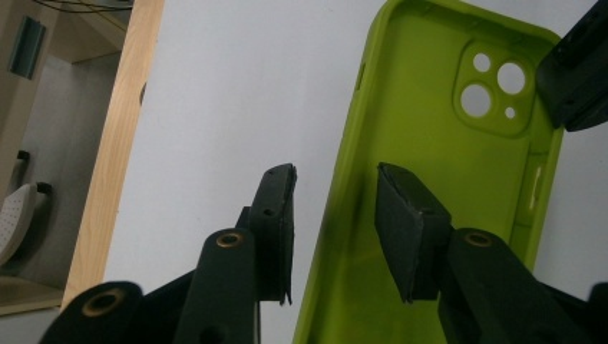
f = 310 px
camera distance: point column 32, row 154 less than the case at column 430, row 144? No.
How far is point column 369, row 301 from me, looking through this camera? 0.111 m.
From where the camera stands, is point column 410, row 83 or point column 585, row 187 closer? Point column 410, row 83.
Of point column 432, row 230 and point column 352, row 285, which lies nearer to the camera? Point column 432, row 230.
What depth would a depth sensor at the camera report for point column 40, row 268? 1.416 m.
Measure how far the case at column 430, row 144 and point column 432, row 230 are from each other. 0.056 m.
